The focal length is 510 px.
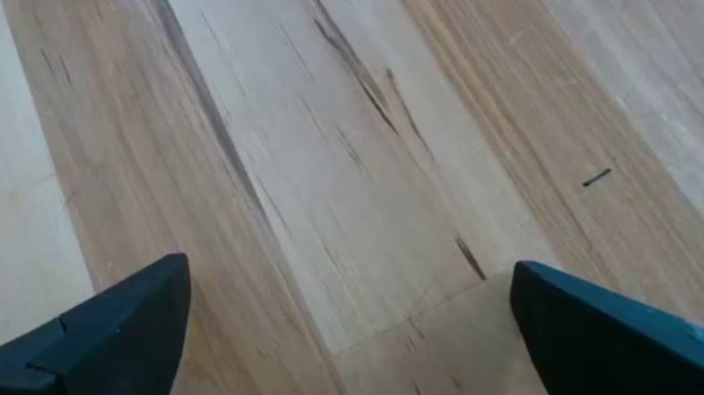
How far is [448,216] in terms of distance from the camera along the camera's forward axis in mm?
123

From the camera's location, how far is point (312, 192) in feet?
0.410

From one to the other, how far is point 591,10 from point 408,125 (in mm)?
58

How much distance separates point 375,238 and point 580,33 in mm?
75

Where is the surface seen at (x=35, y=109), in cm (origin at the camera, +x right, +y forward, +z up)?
(-8.7, 13.3, 2.4)

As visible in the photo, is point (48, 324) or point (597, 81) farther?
point (597, 81)

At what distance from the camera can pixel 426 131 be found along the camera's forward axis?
12.9cm

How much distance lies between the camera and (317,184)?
0.412 ft

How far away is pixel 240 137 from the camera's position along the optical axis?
130mm

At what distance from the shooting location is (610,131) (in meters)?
0.128

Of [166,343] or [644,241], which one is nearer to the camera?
[166,343]

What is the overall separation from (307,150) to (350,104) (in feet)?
0.054

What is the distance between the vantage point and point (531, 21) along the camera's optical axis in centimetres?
13.7

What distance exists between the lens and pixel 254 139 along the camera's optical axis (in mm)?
129

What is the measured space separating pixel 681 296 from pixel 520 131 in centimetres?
5.0

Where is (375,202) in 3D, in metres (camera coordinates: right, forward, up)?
(0.005, 0.124, -0.001)

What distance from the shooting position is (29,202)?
0.126 metres

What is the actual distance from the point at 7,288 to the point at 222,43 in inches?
3.30

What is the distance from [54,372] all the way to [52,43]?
0.117 meters

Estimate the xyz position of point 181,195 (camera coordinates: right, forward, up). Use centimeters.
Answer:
(-4.3, 12.6, 0.0)

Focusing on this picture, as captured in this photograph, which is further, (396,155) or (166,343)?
(396,155)
